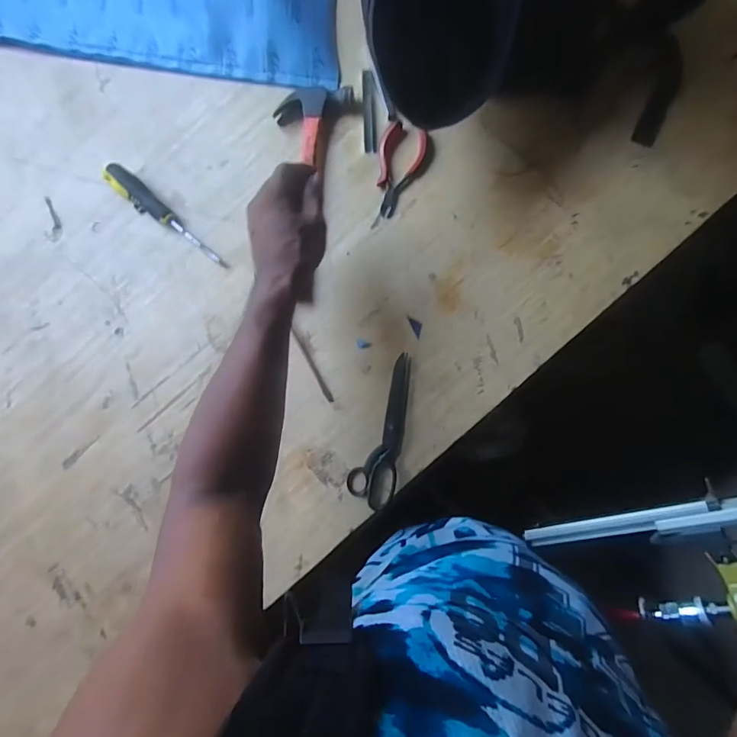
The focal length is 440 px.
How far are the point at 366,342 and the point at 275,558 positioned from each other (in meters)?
0.298

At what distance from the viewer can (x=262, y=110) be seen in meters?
0.588

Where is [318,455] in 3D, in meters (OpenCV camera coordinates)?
(-0.064, 0.111, 0.555)

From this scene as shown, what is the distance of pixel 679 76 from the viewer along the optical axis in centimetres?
53.3

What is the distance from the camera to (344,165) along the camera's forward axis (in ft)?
1.879

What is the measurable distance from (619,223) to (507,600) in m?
0.462

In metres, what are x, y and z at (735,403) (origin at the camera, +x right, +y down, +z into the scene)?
(1.044, 0.099, 1.242)

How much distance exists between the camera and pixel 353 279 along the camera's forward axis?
1.842ft

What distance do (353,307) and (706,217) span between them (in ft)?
1.443

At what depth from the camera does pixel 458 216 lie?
557 mm

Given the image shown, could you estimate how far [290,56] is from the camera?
1.860ft

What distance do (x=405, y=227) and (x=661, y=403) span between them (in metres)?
1.218

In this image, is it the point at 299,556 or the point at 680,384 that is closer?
the point at 299,556

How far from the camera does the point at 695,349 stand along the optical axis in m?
1.291

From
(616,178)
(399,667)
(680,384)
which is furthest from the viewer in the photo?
(680,384)

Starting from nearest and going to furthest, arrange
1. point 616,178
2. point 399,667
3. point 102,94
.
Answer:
point 399,667
point 616,178
point 102,94

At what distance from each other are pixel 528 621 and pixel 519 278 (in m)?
0.378

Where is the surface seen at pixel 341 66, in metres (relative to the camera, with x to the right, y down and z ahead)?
(-0.036, -0.402, 0.581)

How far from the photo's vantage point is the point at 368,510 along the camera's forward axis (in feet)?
1.786

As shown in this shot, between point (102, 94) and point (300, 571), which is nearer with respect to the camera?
point (300, 571)

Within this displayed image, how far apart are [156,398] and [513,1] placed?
598 millimetres

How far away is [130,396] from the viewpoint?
584 mm

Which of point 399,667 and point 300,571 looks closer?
point 399,667
